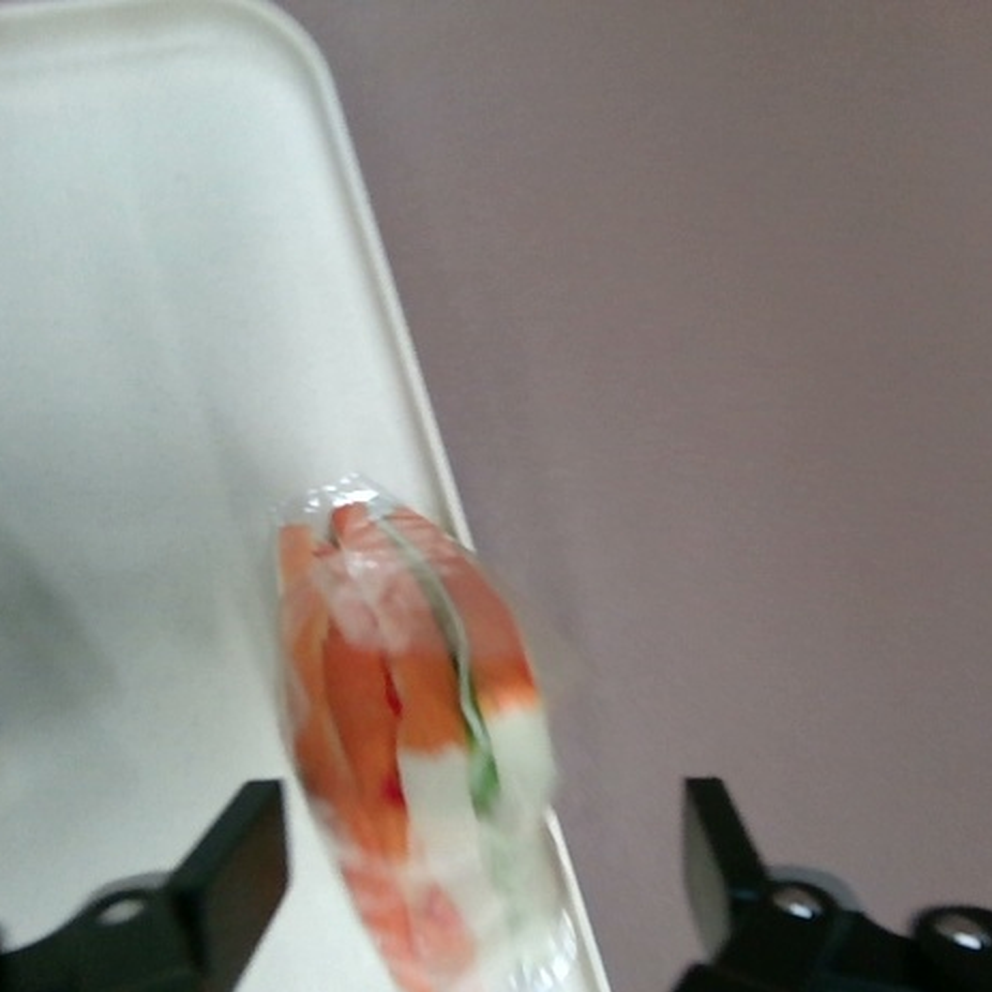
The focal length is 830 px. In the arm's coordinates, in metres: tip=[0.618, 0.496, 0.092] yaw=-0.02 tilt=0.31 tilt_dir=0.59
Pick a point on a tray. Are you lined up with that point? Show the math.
Tray: pixel (127, 333)
Going straight down, the gripper lands at: (484, 788)
Error right in the image ~ -0.086 m
Error up in the image ~ 0.111 m
Image right, in the arm's axes = (cos(yaw), sin(yaw)) = (cos(-0.02), sin(-0.02)) = (1.000, -0.020)
Image up, in the arm's axes = (-sin(yaw), cos(yaw)) = (0.020, 1.000)
Move = error right * image right + error up * image up = -0.086 * (1.000, -0.020) + 0.111 * (0.020, 1.000) = (-0.084, 0.113) m
Target = tip + move = (0.618, 0.496) + (-0.084, 0.113) = (0.534, 0.609) m
Distance to move = sqrt((-0.084)**2 + 0.113**2) = 0.141 m
Lined up (within 0.02 m)? 0.141 >= 0.02, so no
